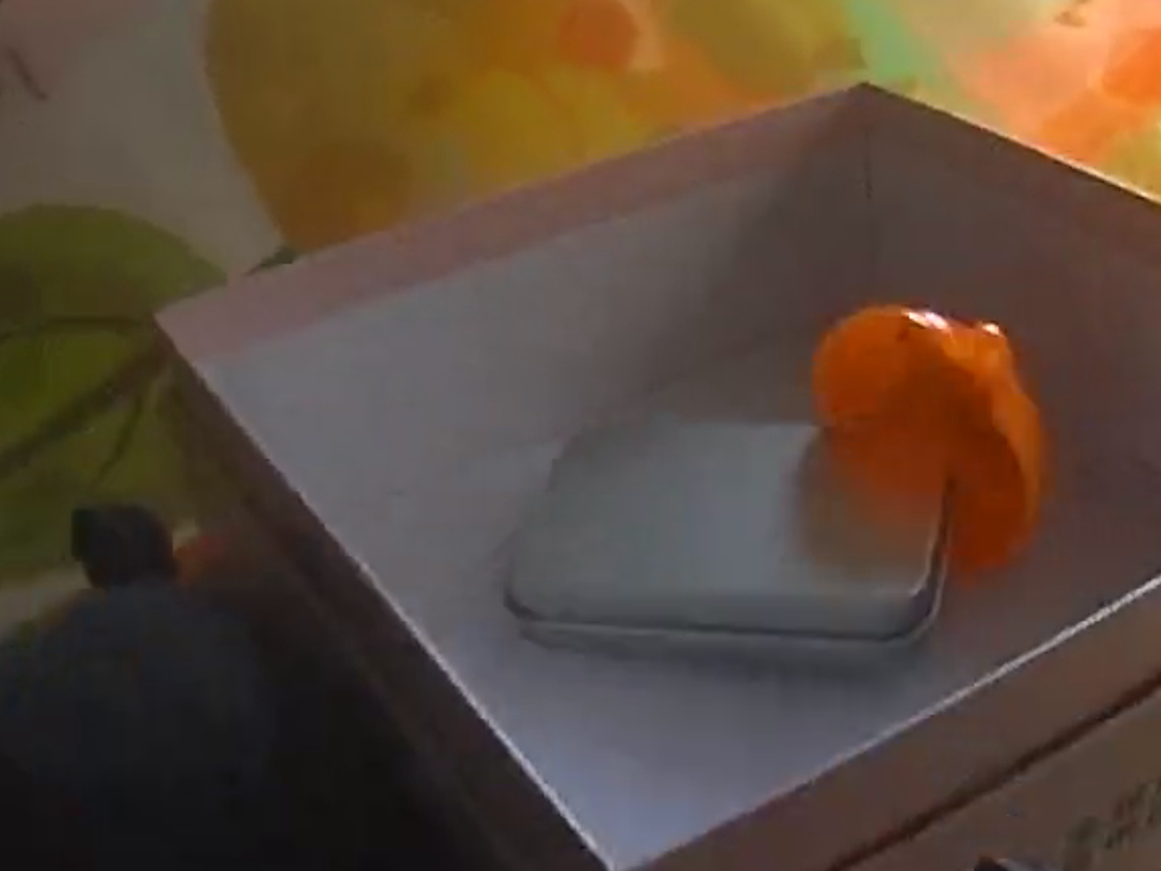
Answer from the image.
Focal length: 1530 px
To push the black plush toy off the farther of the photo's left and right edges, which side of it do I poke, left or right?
left
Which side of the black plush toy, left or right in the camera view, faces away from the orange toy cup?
left
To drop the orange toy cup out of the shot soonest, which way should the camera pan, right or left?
left
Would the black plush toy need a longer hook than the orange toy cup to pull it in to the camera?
no
